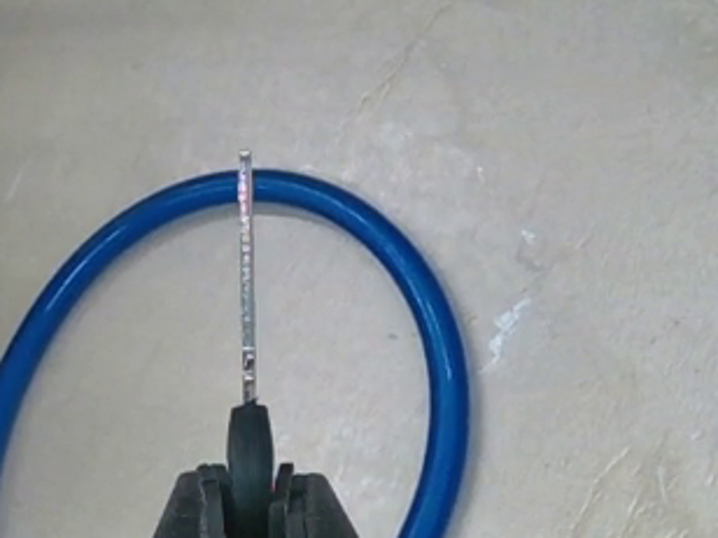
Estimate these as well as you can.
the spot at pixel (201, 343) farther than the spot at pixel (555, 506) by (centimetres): 5.2
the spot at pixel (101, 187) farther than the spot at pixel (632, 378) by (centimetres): 8.2
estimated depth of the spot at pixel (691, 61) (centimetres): 32.1
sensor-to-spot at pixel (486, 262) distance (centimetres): 32.5
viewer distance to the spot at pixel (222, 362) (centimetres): 34.4
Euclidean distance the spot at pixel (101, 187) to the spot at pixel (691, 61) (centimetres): 21.2
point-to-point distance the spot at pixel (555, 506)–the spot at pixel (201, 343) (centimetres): 13.0
